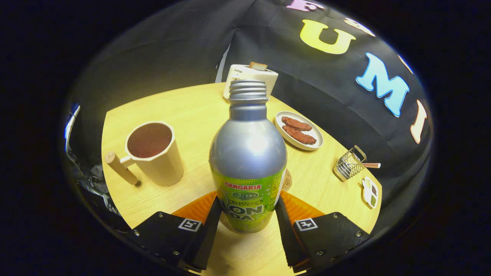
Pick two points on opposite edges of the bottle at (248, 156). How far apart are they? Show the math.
Actual span ≈ 5.7 cm
Edge pixels: (209, 156), (286, 156)
Span in the image = 286 - 209 = 77 px
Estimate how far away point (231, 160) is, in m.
0.079
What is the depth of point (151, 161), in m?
0.127
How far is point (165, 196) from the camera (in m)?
0.183
